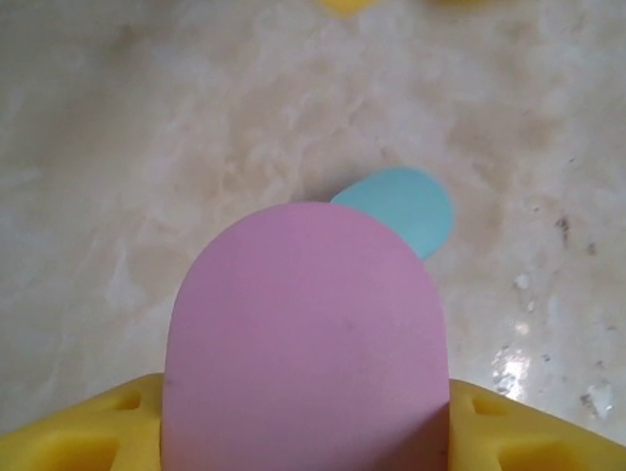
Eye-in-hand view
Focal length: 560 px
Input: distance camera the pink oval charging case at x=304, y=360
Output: 0.075 meters
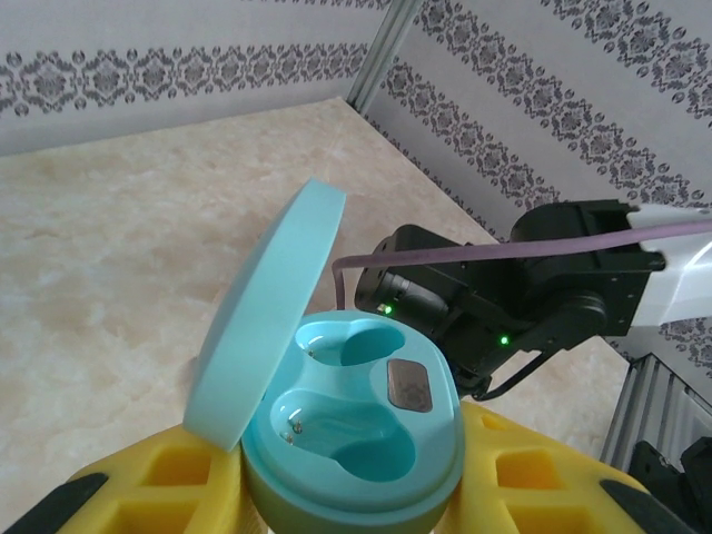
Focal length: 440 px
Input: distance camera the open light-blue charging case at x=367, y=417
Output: 0.080 meters
